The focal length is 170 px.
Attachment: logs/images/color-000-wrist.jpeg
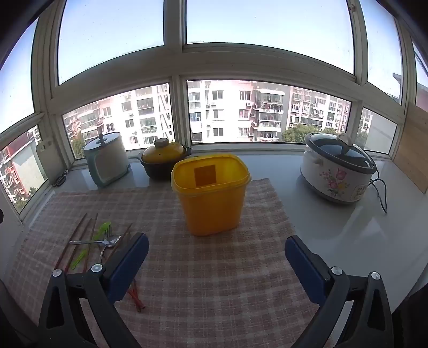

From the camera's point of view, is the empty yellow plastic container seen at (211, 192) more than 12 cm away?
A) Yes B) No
A) Yes
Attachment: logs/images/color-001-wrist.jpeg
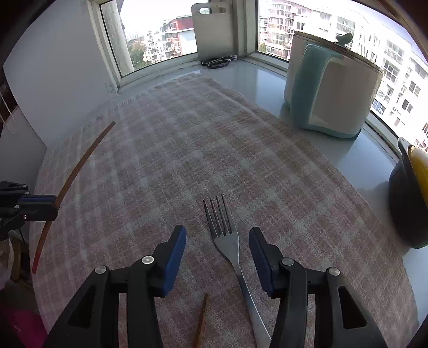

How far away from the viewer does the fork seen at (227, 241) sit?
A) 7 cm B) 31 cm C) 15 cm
C) 15 cm
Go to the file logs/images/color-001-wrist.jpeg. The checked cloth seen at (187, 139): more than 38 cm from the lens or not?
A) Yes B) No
B) No
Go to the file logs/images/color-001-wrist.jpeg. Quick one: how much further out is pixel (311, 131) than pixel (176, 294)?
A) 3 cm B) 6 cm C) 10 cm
C) 10 cm
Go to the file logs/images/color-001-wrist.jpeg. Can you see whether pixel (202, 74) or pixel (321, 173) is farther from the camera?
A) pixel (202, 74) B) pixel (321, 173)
A) pixel (202, 74)
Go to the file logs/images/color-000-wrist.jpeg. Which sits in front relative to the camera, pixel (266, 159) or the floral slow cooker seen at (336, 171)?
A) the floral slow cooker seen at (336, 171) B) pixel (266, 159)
A) the floral slow cooker seen at (336, 171)
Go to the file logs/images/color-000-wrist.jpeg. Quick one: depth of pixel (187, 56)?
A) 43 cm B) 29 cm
A) 43 cm
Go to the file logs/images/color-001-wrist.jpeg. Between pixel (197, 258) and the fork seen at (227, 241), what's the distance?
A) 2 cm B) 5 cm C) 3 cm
C) 3 cm
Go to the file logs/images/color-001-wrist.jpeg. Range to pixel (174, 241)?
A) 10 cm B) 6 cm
A) 10 cm
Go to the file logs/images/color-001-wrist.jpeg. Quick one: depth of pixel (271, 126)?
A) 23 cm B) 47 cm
A) 23 cm
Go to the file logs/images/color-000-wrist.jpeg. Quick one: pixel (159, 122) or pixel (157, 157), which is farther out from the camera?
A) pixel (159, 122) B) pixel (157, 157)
A) pixel (159, 122)
